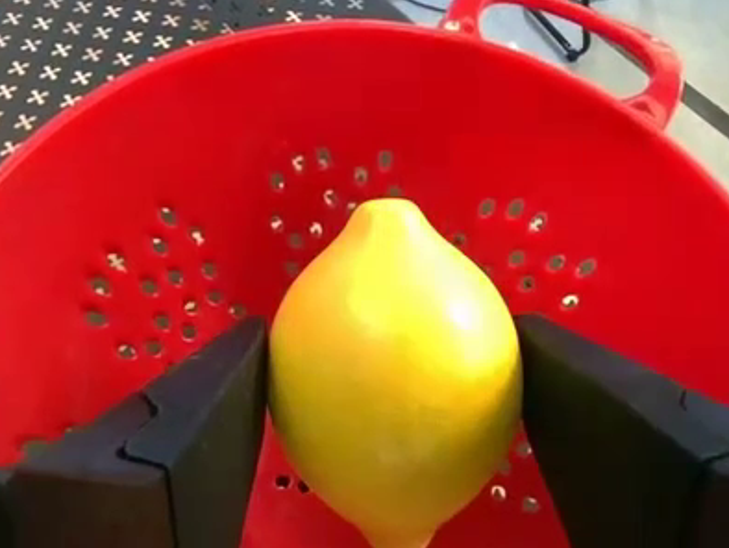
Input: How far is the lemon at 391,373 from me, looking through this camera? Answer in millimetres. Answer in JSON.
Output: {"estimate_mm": 92}
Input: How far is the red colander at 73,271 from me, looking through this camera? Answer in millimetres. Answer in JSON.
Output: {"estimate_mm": 124}
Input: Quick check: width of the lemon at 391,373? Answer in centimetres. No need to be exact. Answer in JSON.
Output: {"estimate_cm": 5}
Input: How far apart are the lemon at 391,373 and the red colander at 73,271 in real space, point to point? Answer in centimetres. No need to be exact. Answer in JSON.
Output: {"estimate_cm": 7}
